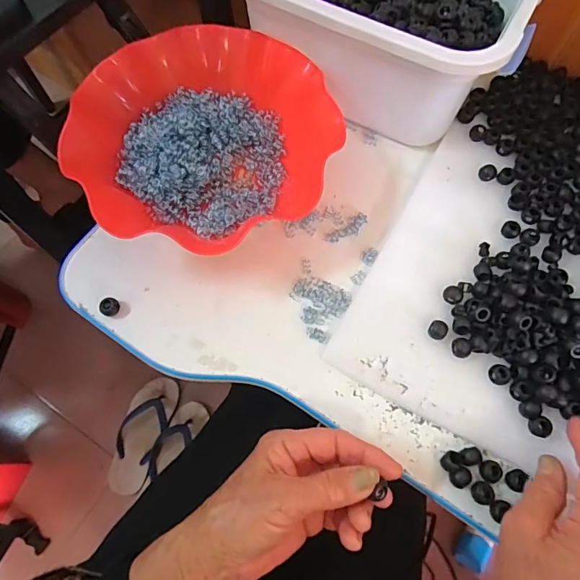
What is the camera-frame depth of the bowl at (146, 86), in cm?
39.2
